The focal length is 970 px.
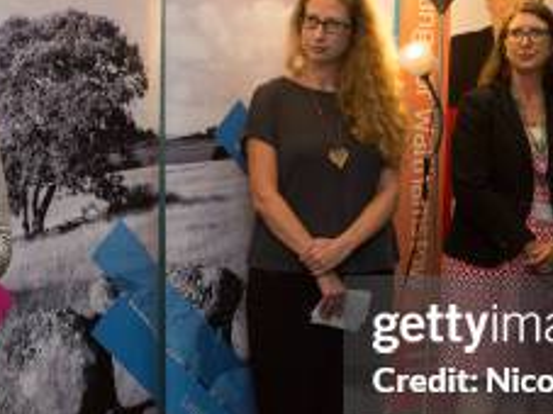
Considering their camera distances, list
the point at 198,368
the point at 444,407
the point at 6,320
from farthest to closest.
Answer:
the point at 444,407 → the point at 198,368 → the point at 6,320

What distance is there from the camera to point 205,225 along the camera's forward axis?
291 cm

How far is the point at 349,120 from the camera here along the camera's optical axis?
109 inches

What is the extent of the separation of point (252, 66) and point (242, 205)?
1.42 ft

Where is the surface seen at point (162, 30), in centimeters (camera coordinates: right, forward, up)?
(-33, 277, 51)

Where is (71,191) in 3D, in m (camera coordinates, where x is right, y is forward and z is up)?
(-0.55, 2.55, 0.04)

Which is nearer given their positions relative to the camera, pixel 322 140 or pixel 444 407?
pixel 322 140

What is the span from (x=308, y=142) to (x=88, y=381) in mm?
906

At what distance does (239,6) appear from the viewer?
2.93m

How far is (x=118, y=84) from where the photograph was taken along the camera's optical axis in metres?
2.61

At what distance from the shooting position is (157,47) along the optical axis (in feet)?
8.99

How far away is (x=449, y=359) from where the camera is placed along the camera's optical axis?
3331 millimetres

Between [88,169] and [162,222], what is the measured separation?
0.35 meters

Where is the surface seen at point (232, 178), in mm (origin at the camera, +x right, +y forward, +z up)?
(-137, 2963, 87)

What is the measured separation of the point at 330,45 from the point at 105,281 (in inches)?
36.3

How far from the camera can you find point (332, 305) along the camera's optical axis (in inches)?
108

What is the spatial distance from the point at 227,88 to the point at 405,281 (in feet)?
3.44

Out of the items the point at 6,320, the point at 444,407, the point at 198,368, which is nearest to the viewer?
the point at 6,320

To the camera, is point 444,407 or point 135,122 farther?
point 444,407

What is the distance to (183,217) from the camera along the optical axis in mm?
2864

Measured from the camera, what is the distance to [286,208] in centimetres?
270

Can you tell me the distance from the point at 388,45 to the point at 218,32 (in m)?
0.51

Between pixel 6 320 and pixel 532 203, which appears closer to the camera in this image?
pixel 6 320
